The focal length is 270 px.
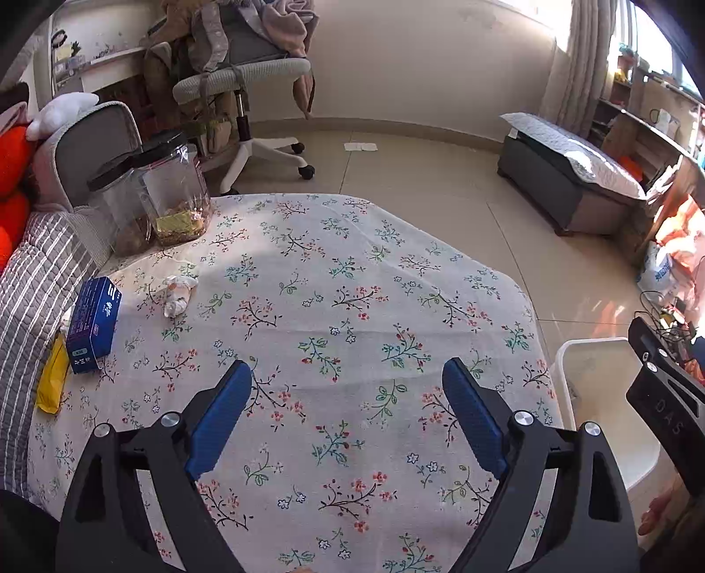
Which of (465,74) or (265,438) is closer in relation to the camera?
(265,438)

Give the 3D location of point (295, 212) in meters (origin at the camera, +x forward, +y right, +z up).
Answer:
(0.398, -0.079, 0.122)

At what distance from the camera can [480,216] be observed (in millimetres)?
881

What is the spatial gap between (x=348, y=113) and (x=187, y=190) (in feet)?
4.758

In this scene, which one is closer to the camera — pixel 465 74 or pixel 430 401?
pixel 430 401

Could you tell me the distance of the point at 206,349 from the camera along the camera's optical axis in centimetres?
24.9

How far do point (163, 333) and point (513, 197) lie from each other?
1.306m

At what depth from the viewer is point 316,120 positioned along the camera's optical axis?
1432 mm

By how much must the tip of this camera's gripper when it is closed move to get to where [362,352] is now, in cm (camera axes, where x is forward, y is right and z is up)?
(11.8, 1.5, -2.2)

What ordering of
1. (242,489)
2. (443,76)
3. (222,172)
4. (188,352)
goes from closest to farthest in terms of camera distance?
(242,489)
(188,352)
(222,172)
(443,76)

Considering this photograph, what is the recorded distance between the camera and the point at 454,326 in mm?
263

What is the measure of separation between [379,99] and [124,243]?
154.4cm

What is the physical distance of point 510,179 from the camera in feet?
3.741

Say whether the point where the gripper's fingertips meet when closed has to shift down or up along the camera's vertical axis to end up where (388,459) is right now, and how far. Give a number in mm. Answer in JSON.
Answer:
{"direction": "down", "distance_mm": 97}

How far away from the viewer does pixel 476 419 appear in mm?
76

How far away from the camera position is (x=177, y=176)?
0.292m

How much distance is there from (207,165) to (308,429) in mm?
1195

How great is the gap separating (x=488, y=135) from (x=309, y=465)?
1.880 meters

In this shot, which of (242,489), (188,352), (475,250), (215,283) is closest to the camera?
(242,489)

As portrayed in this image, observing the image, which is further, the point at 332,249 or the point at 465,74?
the point at 465,74

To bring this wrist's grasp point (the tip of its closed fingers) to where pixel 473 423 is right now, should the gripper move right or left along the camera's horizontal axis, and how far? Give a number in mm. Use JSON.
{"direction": "right", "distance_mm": 44}

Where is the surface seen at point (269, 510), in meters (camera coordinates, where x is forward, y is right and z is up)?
(0.154, -0.061, -0.170)

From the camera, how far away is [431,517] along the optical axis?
0.480 ft

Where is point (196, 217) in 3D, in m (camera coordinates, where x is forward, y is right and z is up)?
(0.357, -0.229, 0.114)

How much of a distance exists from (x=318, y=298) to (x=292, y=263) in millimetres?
65

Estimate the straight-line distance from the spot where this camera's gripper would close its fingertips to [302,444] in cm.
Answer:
11.6

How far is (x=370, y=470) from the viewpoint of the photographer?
17.8cm
